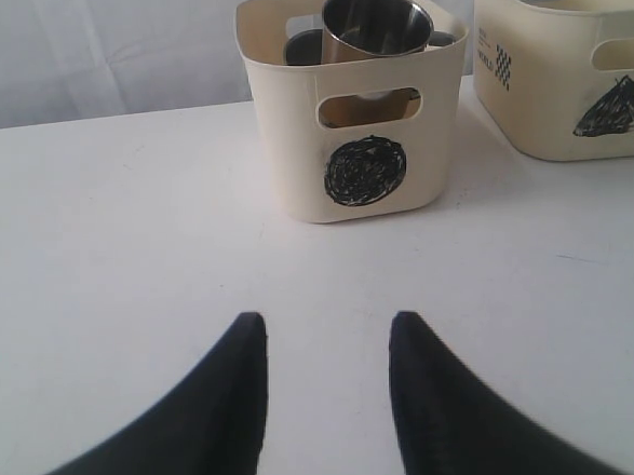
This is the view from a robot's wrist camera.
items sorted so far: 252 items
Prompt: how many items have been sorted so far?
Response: 252 items have been sorted so far.

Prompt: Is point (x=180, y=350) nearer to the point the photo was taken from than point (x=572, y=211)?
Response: yes

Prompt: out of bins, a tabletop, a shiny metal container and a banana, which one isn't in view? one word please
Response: banana

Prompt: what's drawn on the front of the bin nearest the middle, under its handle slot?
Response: a scribbled-in black circle

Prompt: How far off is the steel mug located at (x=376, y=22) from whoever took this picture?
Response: 54.3cm

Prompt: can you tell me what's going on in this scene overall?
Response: two cream bins with black hand-drawn markings sit toward the back of a plain white table. the one nearer the middle has a shiny metal container in it, and the other is cut off at the right edge. two dark gripper fingers poke in from the bottom, with nothing between them.

